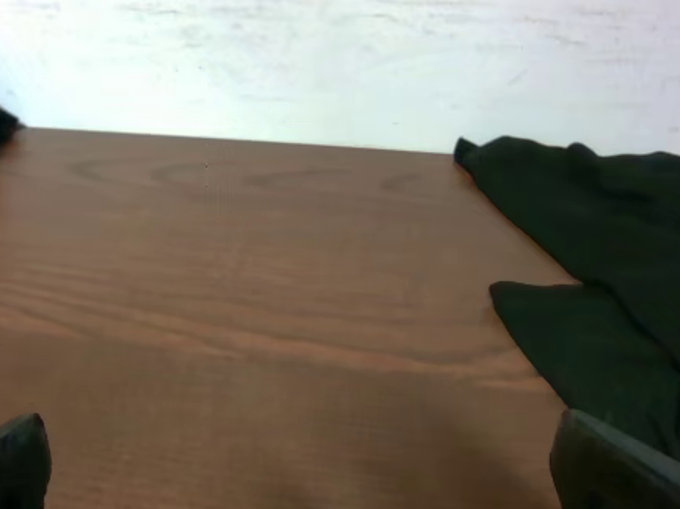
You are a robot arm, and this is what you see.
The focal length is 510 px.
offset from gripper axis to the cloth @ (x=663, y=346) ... right by 22.7 cm; down by 10.4 cm
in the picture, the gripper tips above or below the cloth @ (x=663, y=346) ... below
